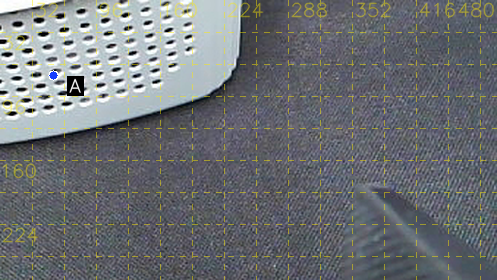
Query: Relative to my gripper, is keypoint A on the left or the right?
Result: left
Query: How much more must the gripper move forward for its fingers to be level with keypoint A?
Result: about 25.2cm
